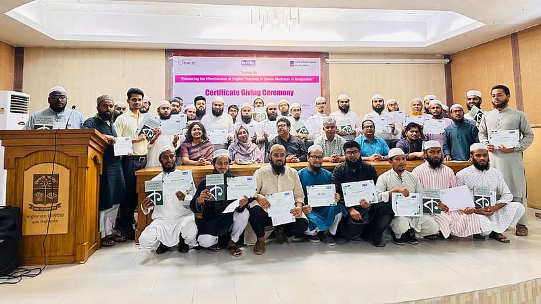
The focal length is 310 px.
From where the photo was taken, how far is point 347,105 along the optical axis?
16.8 ft

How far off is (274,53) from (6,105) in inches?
200

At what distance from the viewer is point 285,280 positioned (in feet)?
8.03

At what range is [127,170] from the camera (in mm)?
3725

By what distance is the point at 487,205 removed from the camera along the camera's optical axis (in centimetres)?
335

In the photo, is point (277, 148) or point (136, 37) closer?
point (277, 148)

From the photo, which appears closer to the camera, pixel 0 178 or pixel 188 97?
pixel 0 178

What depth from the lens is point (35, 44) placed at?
621 cm

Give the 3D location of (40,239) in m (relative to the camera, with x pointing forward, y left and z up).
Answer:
(2.73, 2.04, -0.78)

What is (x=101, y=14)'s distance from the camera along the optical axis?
20.2 feet

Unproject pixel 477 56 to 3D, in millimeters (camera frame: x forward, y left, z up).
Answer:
(6770, -4560, 2105)

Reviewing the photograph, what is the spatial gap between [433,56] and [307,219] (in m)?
6.28

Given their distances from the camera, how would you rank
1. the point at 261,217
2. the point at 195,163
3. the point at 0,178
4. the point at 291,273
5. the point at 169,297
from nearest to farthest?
the point at 169,297, the point at 291,273, the point at 261,217, the point at 195,163, the point at 0,178

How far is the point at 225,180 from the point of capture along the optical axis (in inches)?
125

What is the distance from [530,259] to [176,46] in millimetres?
6564

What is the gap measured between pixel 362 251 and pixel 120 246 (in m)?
2.60

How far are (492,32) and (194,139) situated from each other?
601 centimetres

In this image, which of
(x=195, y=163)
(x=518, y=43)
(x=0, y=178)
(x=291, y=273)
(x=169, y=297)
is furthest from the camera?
(x=518, y=43)

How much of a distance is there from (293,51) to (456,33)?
3291mm

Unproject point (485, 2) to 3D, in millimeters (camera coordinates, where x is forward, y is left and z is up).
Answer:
(4602, -3221, 2240)

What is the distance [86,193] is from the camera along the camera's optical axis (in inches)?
112

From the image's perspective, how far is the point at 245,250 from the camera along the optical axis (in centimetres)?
323
